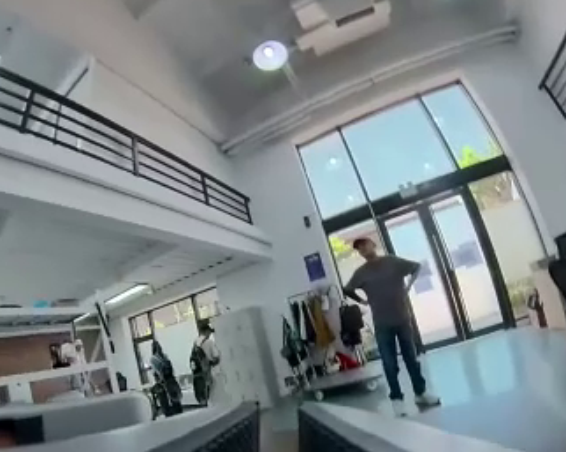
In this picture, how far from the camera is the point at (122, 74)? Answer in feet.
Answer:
11.7 feet.
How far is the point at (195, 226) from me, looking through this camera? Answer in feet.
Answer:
10.6 feet.
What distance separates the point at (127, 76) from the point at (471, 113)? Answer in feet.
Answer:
19.9 feet.
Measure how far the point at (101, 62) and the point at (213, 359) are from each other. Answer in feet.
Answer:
16.4 feet.
